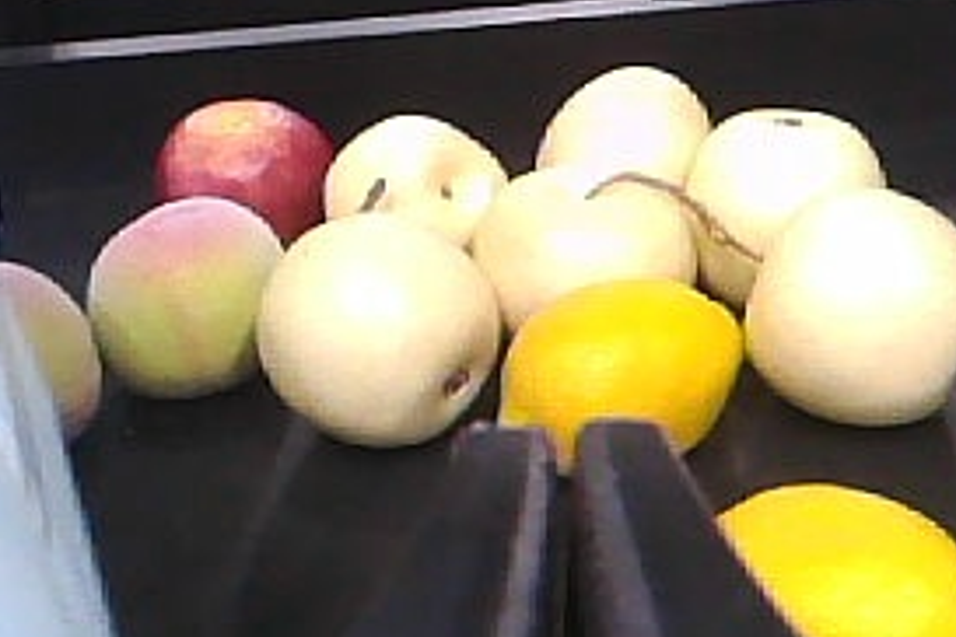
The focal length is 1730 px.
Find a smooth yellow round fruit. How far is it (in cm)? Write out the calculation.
Pixel: (621, 348)
Edges: (502, 372), (737, 372)
Span in pixels = 737 − 502 = 235 px
Actual span ≈ 8.0 cm
Depth = focal length × actual span ÷ span in pixels = 1730 × 8.0 ÷ 235 = 58.9 cm
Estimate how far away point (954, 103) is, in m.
0.827
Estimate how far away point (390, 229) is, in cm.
62.3
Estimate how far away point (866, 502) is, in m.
0.479
